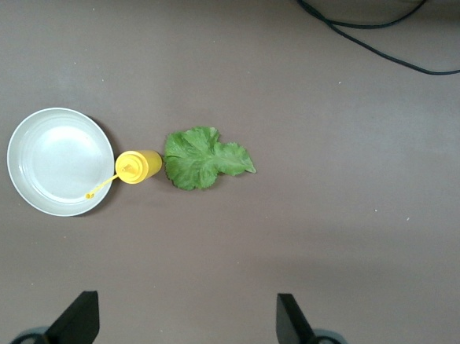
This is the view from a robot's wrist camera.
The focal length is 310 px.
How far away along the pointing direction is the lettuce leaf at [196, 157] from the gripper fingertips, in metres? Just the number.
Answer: 0.408
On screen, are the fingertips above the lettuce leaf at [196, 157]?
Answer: no
